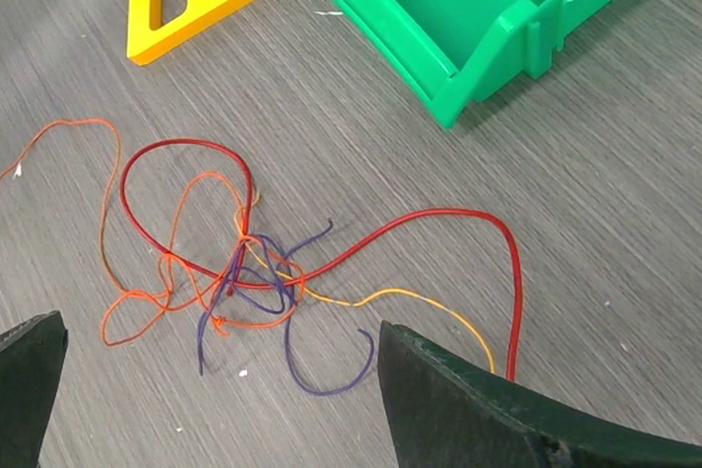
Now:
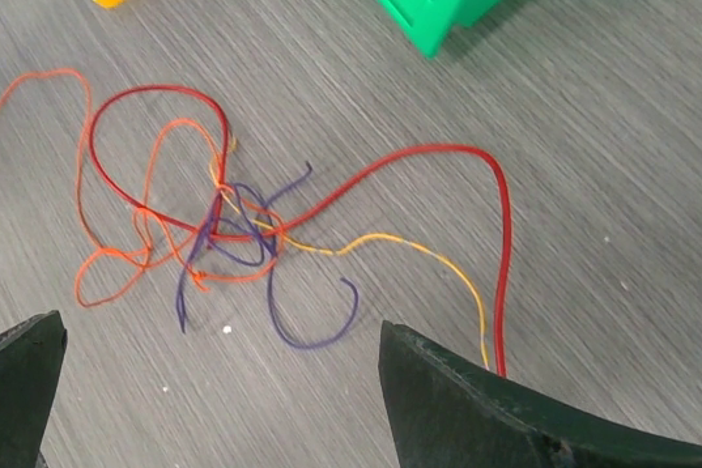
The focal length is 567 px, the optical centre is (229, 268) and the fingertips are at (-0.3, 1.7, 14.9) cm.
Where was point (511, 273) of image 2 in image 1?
[521, 328]
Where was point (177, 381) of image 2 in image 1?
[191, 422]
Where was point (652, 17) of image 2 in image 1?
[646, 106]
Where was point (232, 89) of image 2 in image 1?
[256, 147]
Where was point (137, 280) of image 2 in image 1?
[156, 322]
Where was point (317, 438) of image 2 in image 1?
out of view
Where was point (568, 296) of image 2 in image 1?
[571, 354]
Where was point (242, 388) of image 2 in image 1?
[256, 431]
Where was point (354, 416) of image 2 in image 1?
[366, 462]
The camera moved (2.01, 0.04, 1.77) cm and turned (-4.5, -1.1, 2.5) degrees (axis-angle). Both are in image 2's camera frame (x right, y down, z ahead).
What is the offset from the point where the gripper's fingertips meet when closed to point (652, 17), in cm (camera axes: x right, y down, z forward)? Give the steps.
In image 1: (646, 106)
Lens distortion: small
Without the rotation = (646, 106) rotated by (4.5, 1.1, -2.5) degrees = (666, 35)
Parallax in y = 35 - 17 = 18 px
Pixels from centre = 35 - 268 = -233 px
Depth = (focal length · move down - pixels from centre · move ahead) / parallax = (567 · 0.04 - (-233) · 1.77) / 18 = (22.68 - (-412.41)) / 18 = 435.09 / 18 = 24.2 cm
Right of the camera ≈ 18.3 cm
Down from the camera ≈ -10.9 cm
Offset = (right, down, depth) - fingertips = (18.3, -10.9, 24.2) - (-0.3, 1.7, 14.9) = (18.6, -12.6, 9.3) cm
Would the fingertips close on that exact spot? no
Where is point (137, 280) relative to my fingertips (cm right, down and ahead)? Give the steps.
In image 1: (156, 322)
Lens distortion: small
Without the rotation = (156, 322) rotated by (4.5, 1.1, -2.5) degrees = (169, 280)
Parallax in x = 169 - 137 = 32 px
Pixels from centre = 169 - 229 = -60 px
Depth = (focal length · move right - pixels from centre · move ahead) / parallax = (567 · 2.01 - (-60) · 1.77) / 32 = (1139.67 - (-106.2)) / 32 = 1245.87 / 32 = 38.9 cm
Right of the camera = (x - centre x) · depth / focal length = (137 - 229) · 38.9 / 567 = -6.3 cm
Down from the camera = (y - centre y) · depth / focal length = (280 - 268) · 38.9 / 567 = 0.8 cm
Offset = (right, down, depth) - fingertips = (-6.3, 0.8, 38.9) - (-0.3, 1.7, 14.9) = (-6.0, -0.9, 24.0) cm
Would the fingertips close on that exact spot? no
